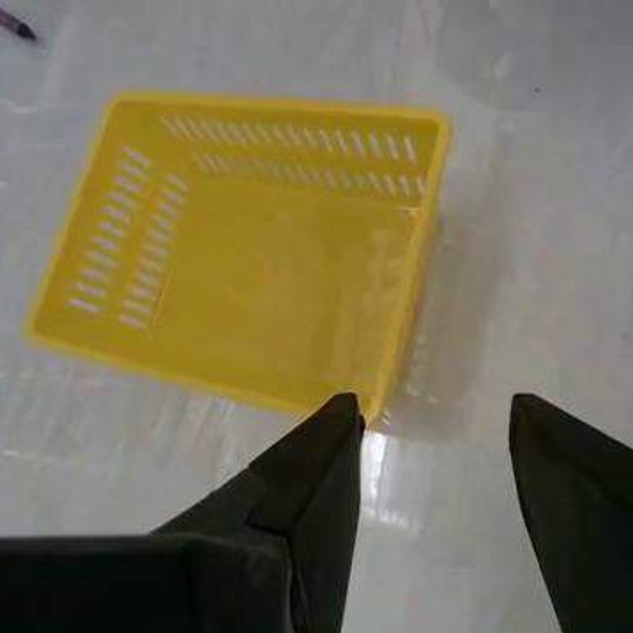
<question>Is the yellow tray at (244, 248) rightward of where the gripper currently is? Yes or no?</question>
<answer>no</answer>
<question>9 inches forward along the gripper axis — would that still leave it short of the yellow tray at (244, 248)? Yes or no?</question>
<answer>no</answer>
